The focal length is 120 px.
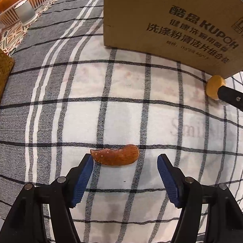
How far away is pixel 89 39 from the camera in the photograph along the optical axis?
0.161 meters

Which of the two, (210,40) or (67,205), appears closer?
(67,205)

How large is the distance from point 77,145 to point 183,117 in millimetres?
144

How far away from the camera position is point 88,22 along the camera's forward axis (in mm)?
167

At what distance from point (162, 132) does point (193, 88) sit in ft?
0.296

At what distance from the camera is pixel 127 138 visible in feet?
0.478

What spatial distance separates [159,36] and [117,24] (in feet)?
0.176

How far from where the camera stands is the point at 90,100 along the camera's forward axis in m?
0.148

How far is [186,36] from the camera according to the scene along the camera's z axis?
0.352 feet

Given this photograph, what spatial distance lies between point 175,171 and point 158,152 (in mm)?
70

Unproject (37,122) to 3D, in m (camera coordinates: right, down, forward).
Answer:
(-0.114, 0.000, 0.138)

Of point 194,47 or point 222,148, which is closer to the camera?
point 194,47

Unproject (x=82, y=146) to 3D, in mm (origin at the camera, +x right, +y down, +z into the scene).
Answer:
(-47, 29, 140)

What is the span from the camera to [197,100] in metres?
0.162

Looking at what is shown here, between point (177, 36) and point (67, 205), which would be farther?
point (177, 36)

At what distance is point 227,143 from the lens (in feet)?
0.518

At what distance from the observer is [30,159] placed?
130mm
